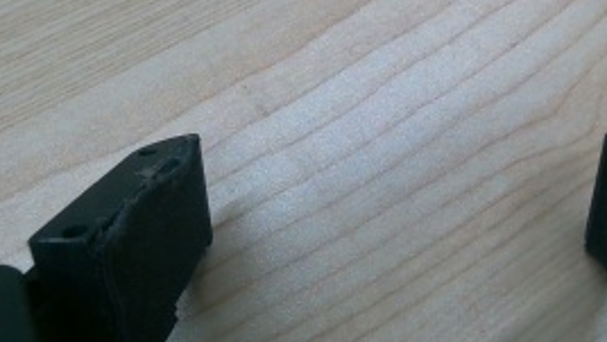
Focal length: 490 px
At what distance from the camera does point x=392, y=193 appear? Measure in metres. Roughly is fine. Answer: 0.10 metres
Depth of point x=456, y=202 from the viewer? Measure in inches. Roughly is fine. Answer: 4 inches
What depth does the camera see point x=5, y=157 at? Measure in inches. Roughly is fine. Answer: 5 inches
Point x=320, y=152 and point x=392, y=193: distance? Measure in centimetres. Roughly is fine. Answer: 2 centimetres
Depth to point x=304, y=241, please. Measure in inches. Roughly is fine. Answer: 4 inches
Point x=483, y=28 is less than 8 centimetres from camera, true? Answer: no
